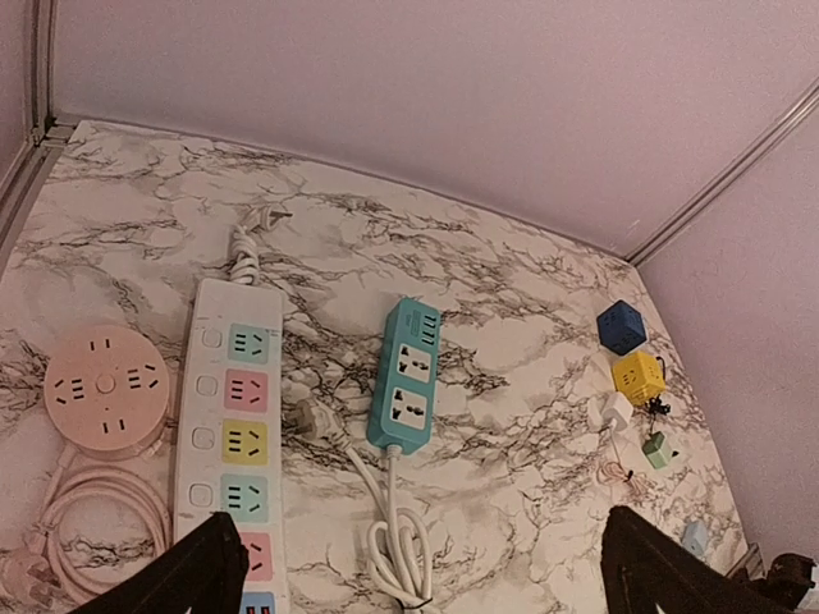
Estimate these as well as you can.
Tell me the width of the teal power strip near (407, 367) in the real world. Measure in inches.
2.1
How far off is the teal power strip near (407, 367) from whoever took this picture? Measure in inches.
15.9
Range to the white power strip near (228, 448)? Measure in inches.
11.1
Could you work out the distance between the teal power strip near (407, 367) and the white power strip near (228, 448)? Measure in inches.
7.2
